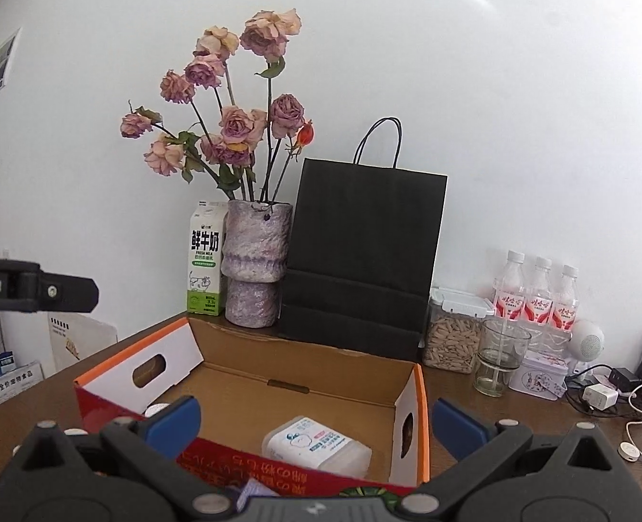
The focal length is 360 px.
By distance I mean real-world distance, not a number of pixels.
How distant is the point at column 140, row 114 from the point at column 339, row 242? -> 0.470 meters or so.
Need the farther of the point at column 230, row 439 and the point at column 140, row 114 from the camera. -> Probably the point at column 140, row 114.
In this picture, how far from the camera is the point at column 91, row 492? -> Maybe 0.044 meters.
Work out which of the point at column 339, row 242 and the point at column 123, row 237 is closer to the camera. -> The point at column 339, row 242, by the look of it.
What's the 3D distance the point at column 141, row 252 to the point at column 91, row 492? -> About 0.947 meters.
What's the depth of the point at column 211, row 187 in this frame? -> Approximately 0.796 meters.
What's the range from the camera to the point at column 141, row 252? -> 0.879 meters from the camera.
